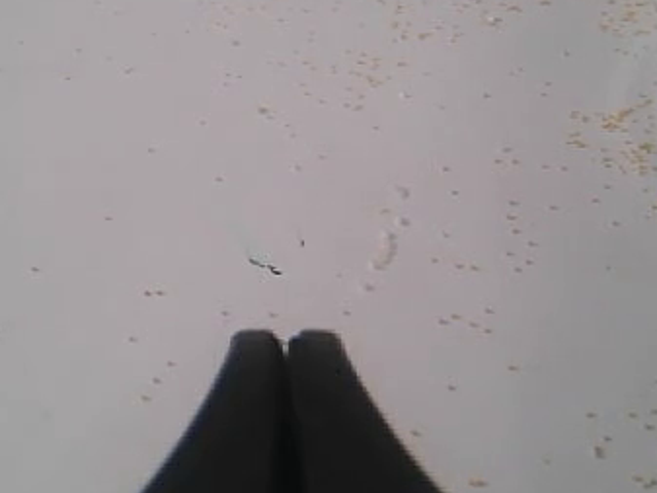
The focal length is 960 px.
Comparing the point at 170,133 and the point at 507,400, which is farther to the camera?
the point at 170,133

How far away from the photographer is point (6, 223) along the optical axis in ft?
1.21

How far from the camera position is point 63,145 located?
401 mm

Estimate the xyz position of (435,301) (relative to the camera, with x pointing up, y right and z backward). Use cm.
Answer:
(-1.8, 3.5, -32.5)

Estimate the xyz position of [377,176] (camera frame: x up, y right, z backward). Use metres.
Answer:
(0.027, 0.019, -0.372)

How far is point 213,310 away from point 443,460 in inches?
3.66

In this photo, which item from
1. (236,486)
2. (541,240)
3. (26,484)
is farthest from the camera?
(541,240)

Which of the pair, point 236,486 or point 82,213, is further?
point 82,213

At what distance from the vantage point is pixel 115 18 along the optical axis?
1.541 feet

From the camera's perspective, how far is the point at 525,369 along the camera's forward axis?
11.98 inches

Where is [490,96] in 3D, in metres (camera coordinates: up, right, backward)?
(0.063, 0.068, -0.402)

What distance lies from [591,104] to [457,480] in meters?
0.18

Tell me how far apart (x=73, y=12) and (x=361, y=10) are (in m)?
0.15

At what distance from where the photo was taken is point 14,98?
16.86 inches

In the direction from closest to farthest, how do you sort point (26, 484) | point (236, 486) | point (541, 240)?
point (236, 486) < point (26, 484) < point (541, 240)

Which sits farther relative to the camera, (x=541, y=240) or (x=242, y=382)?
(x=541, y=240)

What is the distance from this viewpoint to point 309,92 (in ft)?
1.36

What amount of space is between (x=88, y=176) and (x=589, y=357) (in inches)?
8.02

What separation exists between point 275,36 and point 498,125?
121 millimetres

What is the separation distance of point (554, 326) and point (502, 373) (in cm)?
2.6

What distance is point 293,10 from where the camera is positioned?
46.2 cm

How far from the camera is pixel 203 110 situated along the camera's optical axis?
0.41 m

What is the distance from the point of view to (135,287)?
0.34m
